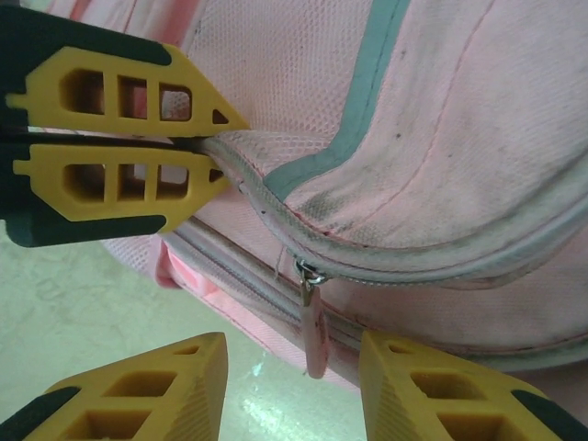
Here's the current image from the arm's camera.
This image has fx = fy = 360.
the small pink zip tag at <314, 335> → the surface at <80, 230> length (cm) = 7.1
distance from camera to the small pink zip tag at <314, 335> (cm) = 10.5
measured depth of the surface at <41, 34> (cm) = 8.4
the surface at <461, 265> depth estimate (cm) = 7.0
